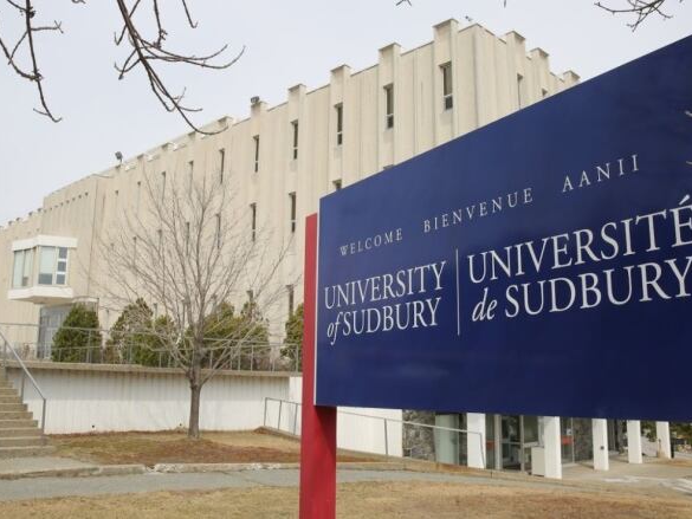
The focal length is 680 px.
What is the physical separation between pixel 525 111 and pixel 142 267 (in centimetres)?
2512

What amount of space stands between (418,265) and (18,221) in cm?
5392

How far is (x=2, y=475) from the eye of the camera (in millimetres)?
10344

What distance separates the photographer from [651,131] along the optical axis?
3557 millimetres

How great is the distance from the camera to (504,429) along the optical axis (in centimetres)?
2221

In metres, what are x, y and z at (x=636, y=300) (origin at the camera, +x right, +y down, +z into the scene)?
(1.52, 0.22, 3.52)

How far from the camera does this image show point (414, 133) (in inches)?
923

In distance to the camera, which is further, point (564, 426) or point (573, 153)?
point (564, 426)

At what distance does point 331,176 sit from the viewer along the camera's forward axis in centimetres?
2607

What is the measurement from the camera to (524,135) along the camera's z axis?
4.37m

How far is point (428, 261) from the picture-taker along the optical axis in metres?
5.10

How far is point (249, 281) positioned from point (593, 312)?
24668mm

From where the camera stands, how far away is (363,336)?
573cm

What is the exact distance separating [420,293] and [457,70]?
1883cm

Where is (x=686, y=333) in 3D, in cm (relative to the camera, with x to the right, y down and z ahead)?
(165, 36, 325)

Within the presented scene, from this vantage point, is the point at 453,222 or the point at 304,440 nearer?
the point at 453,222

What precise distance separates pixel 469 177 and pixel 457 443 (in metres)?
17.0

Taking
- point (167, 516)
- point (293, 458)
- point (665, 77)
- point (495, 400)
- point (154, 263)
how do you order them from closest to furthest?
point (665, 77) < point (495, 400) < point (167, 516) < point (293, 458) < point (154, 263)

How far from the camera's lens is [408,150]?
23.6 m

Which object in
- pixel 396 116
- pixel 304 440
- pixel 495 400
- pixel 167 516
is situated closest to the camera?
pixel 495 400

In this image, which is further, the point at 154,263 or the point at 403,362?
the point at 154,263

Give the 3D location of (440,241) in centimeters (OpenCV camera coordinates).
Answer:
(70, -13, 502)

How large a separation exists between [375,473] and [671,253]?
10.1 metres
